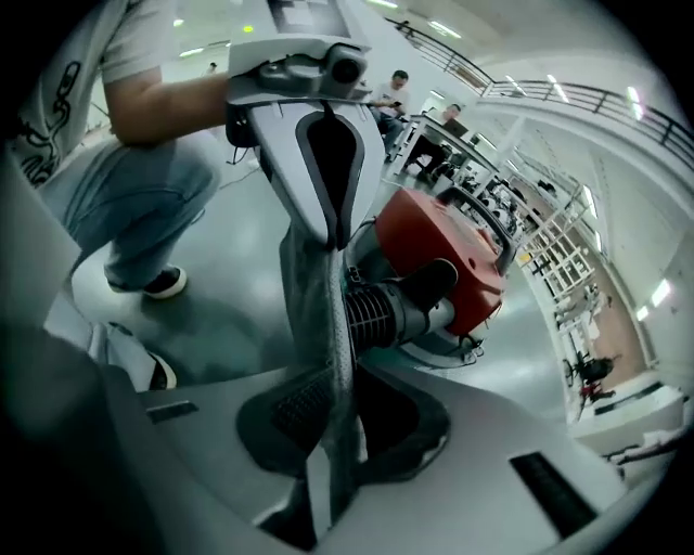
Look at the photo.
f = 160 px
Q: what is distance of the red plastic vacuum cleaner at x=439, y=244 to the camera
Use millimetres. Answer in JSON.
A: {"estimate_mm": 160}
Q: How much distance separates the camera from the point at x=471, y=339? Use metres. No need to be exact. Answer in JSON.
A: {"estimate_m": 0.23}
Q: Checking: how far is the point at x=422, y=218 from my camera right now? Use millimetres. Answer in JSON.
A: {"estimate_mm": 171}
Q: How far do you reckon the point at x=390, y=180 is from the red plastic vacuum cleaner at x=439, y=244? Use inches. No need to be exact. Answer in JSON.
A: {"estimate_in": 66}
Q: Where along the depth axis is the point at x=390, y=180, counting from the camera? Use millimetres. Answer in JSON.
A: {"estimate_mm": 1495}
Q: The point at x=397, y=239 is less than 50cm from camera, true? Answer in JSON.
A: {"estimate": true}
